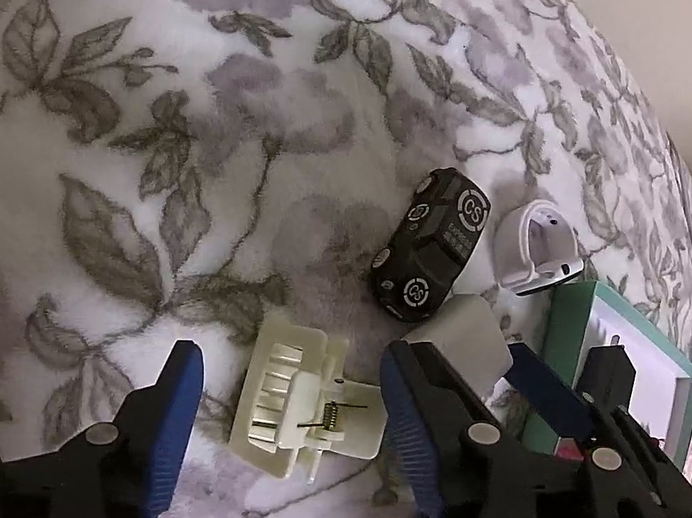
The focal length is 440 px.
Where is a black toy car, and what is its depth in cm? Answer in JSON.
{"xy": [426, 254], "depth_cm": 16.8}
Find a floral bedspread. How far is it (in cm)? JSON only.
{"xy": [99, 59], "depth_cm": 15.1}
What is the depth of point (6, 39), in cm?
13.7
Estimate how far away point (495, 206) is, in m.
0.216
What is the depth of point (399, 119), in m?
0.200
